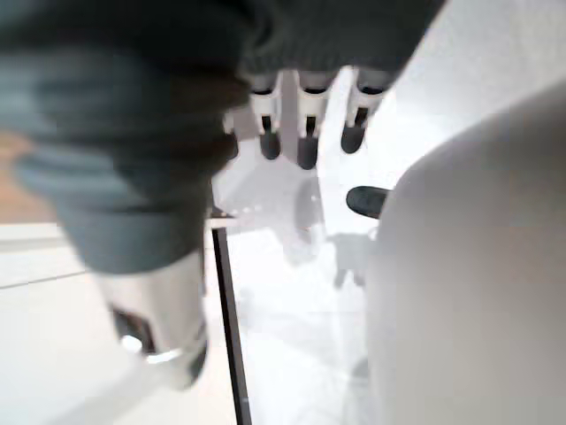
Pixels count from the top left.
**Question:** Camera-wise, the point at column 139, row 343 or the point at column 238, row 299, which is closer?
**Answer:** The point at column 139, row 343 is nearer the lens.

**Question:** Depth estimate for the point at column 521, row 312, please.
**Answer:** Maybe 97 millimetres.

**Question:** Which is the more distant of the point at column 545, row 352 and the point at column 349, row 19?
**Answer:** My answer is the point at column 545, row 352.

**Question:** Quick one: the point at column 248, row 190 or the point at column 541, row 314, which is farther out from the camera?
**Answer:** I'd go with the point at column 248, row 190.

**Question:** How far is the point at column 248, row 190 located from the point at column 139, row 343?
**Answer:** Looks like 675 millimetres.

